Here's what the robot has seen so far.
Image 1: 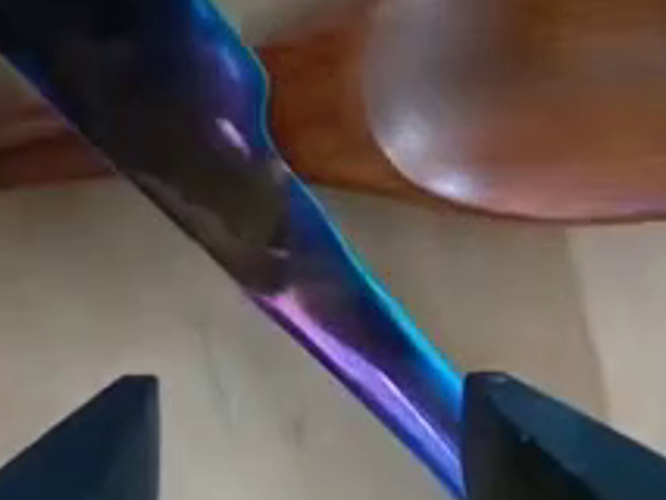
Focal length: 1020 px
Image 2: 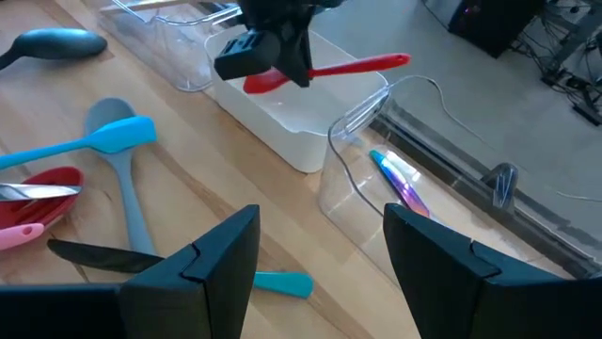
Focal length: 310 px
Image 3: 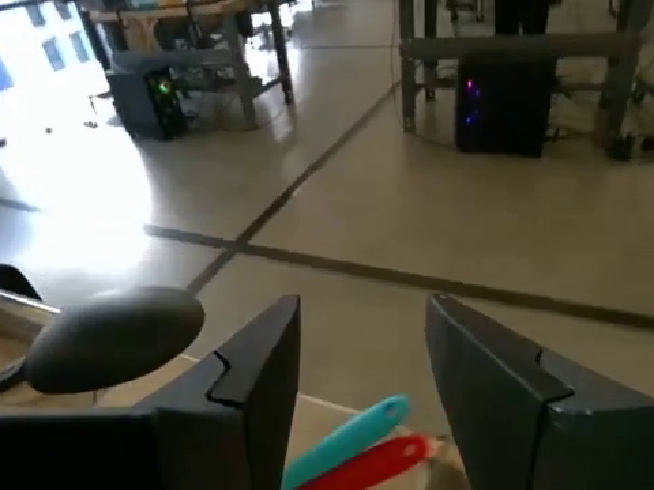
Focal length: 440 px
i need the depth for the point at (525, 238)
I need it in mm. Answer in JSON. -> {"value_mm": 1839}
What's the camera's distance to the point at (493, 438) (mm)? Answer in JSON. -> {"value_mm": 74}
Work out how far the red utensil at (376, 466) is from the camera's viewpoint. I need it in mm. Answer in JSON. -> {"value_mm": 222}
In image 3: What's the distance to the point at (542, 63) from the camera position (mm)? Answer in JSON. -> {"value_mm": 2118}
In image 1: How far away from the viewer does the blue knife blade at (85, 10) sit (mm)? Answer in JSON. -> {"value_mm": 107}
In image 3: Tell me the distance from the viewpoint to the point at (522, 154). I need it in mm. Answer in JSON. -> {"value_mm": 2404}
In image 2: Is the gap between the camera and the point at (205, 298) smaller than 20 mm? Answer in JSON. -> {"value": false}
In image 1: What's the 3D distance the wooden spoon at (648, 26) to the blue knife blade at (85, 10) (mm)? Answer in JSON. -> {"value_mm": 61}
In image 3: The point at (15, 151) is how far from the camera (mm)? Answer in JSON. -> {"value_mm": 3469}
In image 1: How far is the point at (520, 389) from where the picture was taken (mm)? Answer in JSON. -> {"value_mm": 103}
